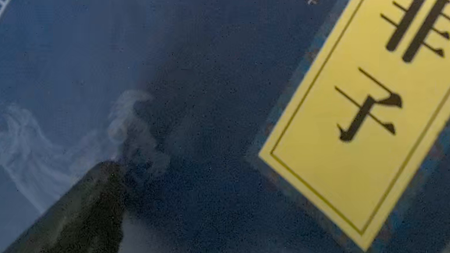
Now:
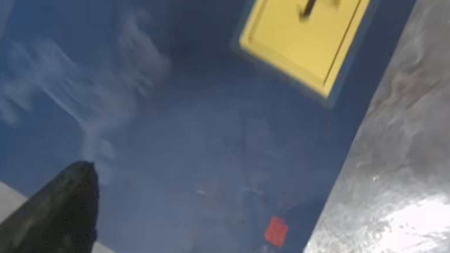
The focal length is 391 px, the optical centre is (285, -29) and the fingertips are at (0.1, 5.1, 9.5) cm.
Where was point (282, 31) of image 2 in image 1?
[315, 153]
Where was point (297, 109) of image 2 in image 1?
out of view
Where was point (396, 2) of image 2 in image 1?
out of view
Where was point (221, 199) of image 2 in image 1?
out of view
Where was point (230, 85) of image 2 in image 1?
[239, 208]
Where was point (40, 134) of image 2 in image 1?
out of view
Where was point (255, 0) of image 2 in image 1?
[285, 105]
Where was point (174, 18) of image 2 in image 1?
[182, 107]
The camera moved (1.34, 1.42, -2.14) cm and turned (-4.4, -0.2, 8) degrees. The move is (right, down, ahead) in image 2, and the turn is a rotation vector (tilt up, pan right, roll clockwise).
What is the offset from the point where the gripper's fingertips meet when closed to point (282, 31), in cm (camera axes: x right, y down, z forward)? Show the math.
Match in image 1: (315, 153)
Lens distortion: small
Without the rotation = (315, 153) rotated by (4.4, 0.2, -8) degrees = (338, 112)
Shift in y = 112 - 31 = 81 px
Pixels from centre = 112 - (-29) = 141 px
Depth = (focal length · move down - pixels from centre · move ahead) / shift = (391 · 1.42 - 141 · (-2.14)) / 81 = (555.22 - (-301.74)) / 81 = 856.96 / 81 = 10.6 cm
Right of the camera = (x - centre x) · depth / focal length = (282 - 285) · 10.6 / 391 = -0.1 cm
Down from the camera = (y - centre y) · depth / focal length = (31 - (-29)) · 10.6 / 391 = 1.6 cm
From the fingertips = (right, down, depth) - fingertips = (-0.1, 1.6, 10.6) - (0.1, 5.1, 9.5) = (-0.2, -3.5, 1.1) cm
Between the fingers? no
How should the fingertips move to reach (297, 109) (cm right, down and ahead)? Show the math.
Match in image 1: out of view, so can't triangulate
Estimated depth ≈ 11.3 cm
Right of the camera ≈ 0.3 cm
Down from the camera ≈ 3.7 cm
From the fingertips = (right, down, depth) - fingertips = (0.3, 3.7, 11.3) - (0.1, 5.1, 9.5) = (0.2, -1.4, 1.8) cm
Between the fingers? no
